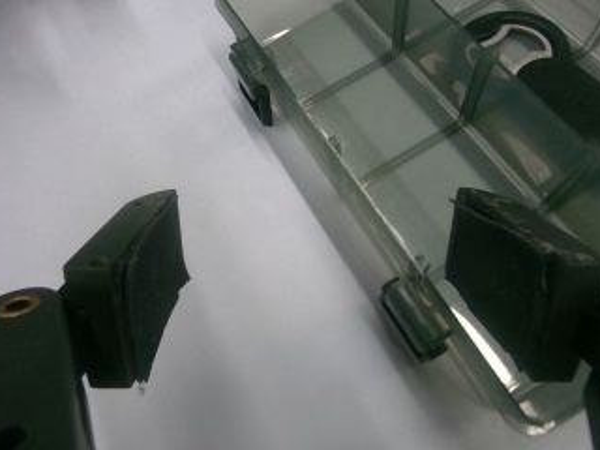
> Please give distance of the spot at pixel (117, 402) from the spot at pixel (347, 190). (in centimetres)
12
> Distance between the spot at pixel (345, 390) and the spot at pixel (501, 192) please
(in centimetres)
10
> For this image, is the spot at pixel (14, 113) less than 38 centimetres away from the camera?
Yep.
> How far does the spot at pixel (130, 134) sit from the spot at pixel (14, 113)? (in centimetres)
8
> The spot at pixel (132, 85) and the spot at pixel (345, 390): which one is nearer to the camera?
spot at pixel (345, 390)
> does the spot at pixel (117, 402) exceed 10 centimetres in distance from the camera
Yep.
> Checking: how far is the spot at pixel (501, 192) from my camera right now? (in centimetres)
16
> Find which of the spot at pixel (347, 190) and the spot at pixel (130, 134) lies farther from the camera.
spot at pixel (130, 134)
